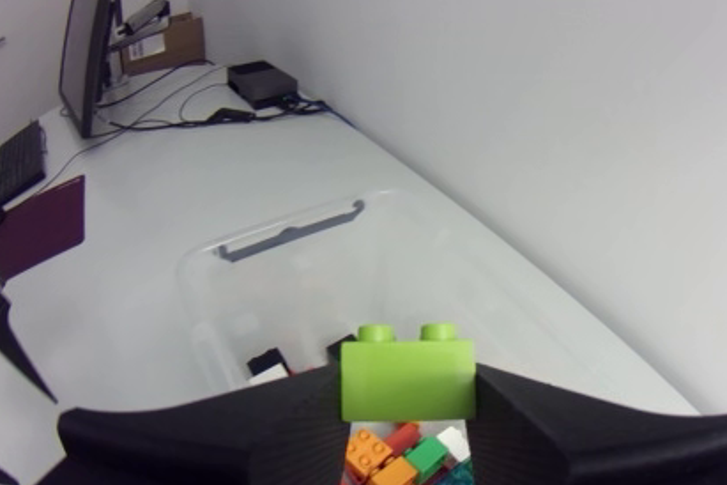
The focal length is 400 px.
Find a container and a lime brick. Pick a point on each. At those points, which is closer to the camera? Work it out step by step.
Container: at (290, 238), depth ≈ 29.3 cm
Lime brick: at (407, 377), depth ≈ 9.3 cm
Depths: 9.3 < 29.3
Closer: lime brick
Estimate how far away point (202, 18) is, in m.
1.60
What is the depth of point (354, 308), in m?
0.38
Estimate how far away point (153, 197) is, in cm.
56.4
